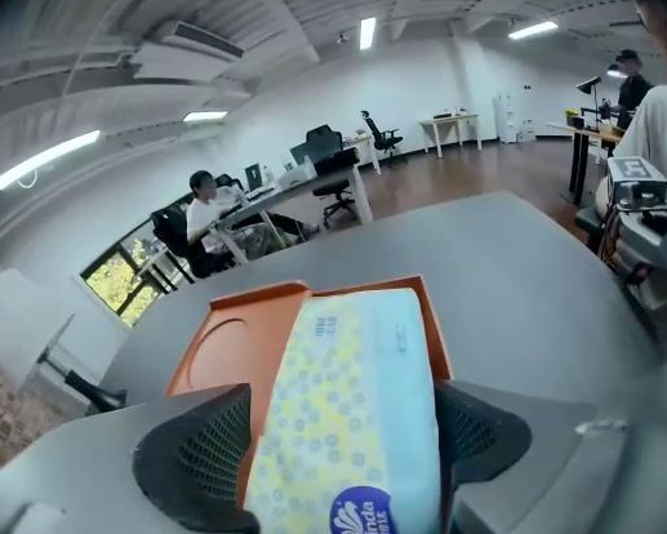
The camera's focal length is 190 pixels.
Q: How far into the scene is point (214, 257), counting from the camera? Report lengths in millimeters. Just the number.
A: 1557
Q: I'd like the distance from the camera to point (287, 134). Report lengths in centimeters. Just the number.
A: 340.0
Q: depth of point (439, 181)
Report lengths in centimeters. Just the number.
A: 216.9
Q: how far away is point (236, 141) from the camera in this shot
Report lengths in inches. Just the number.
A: 134.3
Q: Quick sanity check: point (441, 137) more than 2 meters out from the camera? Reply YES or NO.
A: YES
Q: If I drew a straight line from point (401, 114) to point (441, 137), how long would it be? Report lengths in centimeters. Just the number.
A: 90.2
